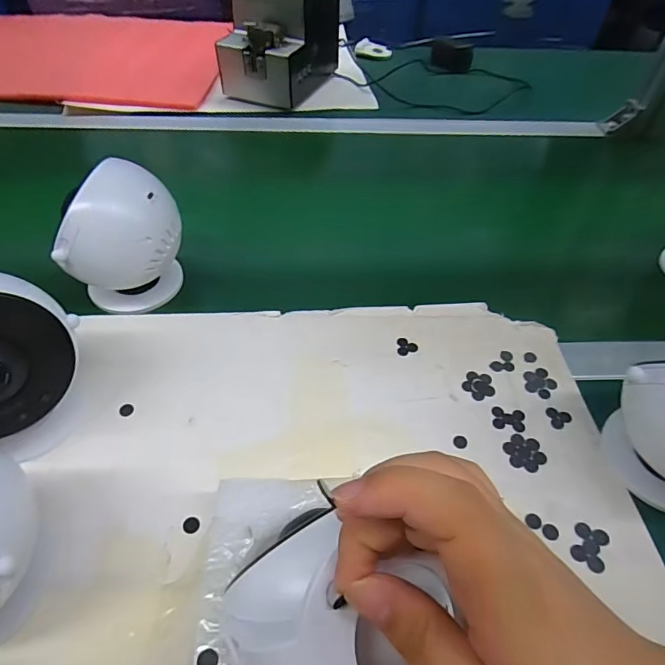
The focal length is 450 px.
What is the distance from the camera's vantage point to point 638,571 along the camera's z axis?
0.289 m

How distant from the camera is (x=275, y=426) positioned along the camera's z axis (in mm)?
346

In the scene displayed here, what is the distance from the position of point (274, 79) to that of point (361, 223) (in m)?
0.582

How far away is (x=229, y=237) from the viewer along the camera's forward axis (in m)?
1.216

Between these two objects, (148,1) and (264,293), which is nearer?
(148,1)

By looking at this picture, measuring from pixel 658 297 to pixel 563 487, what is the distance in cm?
56.2

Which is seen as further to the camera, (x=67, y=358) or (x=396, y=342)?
(x=396, y=342)

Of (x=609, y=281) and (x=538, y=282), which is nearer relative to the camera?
(x=609, y=281)

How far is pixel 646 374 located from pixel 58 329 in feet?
1.250

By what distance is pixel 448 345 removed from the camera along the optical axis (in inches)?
15.67

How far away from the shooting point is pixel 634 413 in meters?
0.298

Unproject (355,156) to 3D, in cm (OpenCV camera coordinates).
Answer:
(5.9, -45.3, 116.7)

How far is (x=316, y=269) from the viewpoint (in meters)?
1.274

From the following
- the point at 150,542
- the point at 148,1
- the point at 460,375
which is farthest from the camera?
the point at 148,1

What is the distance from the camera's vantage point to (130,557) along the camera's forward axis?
281 millimetres

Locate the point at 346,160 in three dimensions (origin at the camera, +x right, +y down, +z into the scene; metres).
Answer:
(0.037, -0.445, 1.172)

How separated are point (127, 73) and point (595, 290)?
3.186 feet

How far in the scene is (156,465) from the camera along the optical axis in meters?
0.324

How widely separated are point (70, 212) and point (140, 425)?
0.168 meters

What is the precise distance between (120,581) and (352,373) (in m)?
0.214

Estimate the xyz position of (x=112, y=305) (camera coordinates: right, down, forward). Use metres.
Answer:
(-0.208, -0.025, 0.428)

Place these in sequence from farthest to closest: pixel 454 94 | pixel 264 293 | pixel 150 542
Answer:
pixel 264 293
pixel 454 94
pixel 150 542

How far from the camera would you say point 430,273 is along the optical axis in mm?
1202
